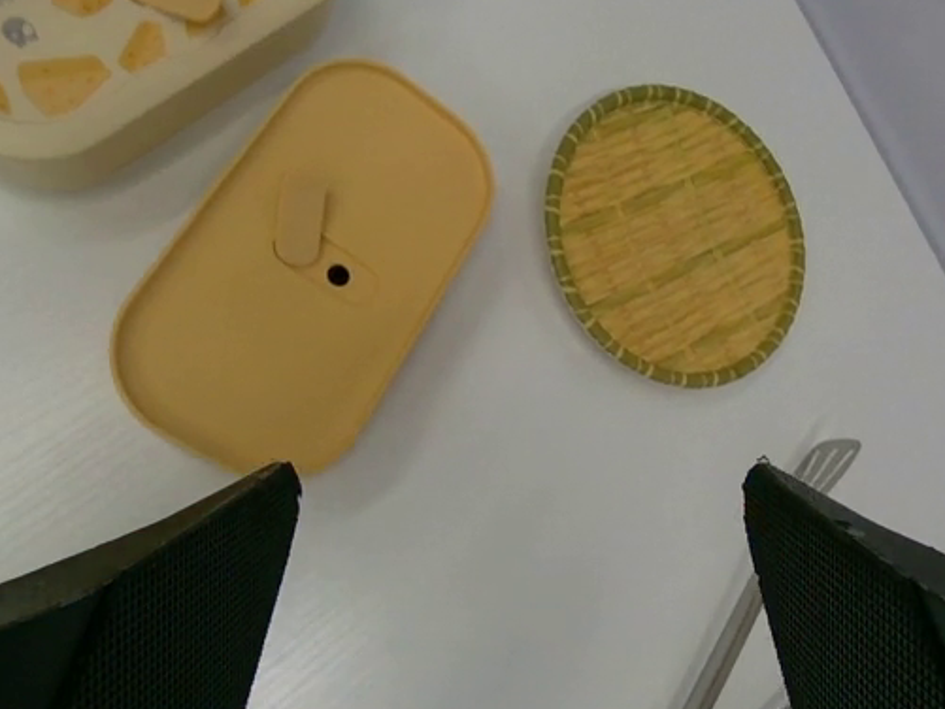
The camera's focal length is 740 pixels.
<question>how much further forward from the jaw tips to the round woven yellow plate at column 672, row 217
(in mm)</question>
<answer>approx. 273 mm</answer>
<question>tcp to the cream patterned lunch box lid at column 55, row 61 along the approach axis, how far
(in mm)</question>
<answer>approx. 190 mm</answer>
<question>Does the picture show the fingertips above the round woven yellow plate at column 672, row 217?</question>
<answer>no</answer>
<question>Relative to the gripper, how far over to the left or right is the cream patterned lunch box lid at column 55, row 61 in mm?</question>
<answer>178 mm to the left</answer>
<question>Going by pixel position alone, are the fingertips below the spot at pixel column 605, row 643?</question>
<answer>no</answer>
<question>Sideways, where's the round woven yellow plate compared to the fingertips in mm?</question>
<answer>86 mm to the right</answer>
